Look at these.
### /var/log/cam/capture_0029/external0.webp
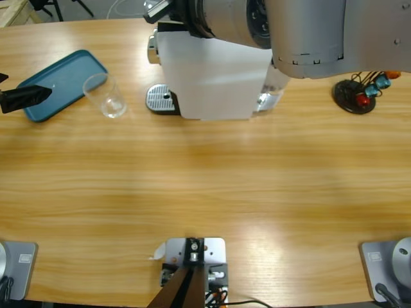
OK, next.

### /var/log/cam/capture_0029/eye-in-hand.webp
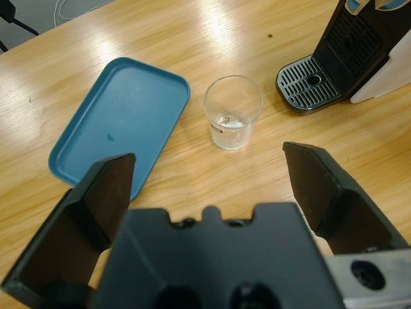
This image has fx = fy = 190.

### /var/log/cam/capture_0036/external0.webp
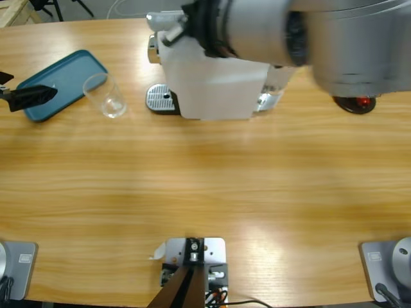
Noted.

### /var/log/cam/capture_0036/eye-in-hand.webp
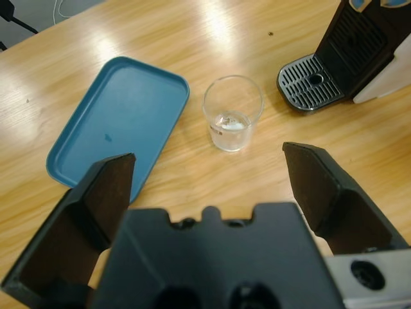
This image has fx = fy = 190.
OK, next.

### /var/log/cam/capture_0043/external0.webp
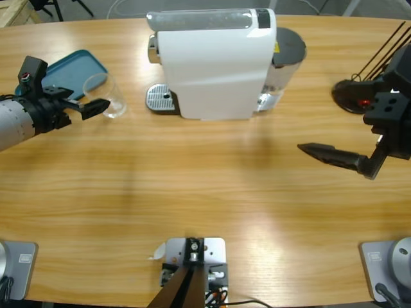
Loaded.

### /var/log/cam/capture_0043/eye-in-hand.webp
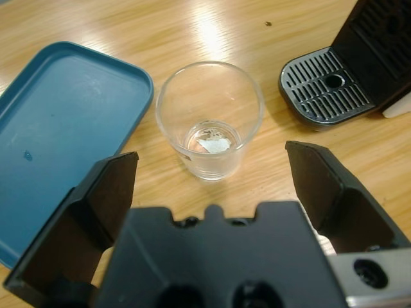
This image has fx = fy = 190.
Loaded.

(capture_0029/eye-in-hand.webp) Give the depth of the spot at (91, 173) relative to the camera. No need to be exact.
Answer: 8 cm.
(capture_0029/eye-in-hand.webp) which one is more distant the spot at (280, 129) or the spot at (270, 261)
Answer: The spot at (280, 129).
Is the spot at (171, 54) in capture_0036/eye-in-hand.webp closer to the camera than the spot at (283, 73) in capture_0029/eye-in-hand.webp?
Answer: No.
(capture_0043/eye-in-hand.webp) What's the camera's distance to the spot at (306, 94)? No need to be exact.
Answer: 19 cm.
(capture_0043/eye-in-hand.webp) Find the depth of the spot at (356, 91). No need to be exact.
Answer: 19 cm.
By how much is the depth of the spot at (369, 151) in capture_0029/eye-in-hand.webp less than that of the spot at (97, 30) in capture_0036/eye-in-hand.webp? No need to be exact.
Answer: 9 cm.
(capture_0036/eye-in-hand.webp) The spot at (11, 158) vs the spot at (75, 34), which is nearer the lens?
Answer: The spot at (11, 158).
